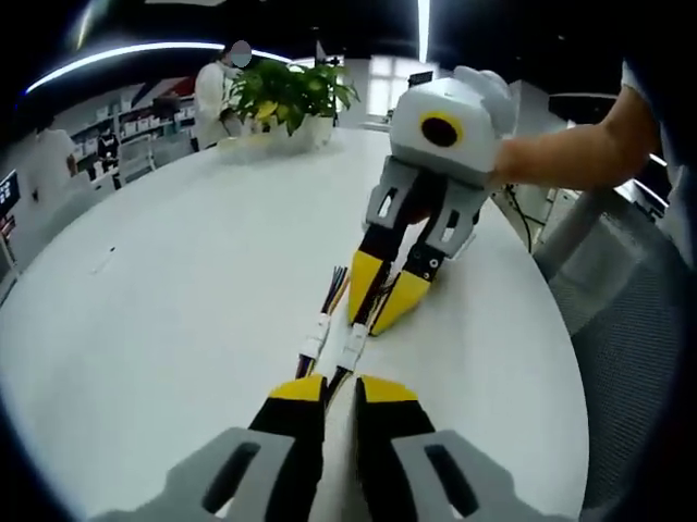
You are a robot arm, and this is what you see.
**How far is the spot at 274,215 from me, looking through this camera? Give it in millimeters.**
~285 mm.

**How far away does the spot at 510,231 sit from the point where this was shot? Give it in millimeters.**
~311 mm.

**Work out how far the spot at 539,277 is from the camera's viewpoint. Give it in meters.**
~0.216 m.

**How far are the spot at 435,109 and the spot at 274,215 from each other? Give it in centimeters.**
~23.3 cm.

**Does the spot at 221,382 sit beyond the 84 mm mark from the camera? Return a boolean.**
True

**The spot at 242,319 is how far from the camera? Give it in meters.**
~0.155 m.

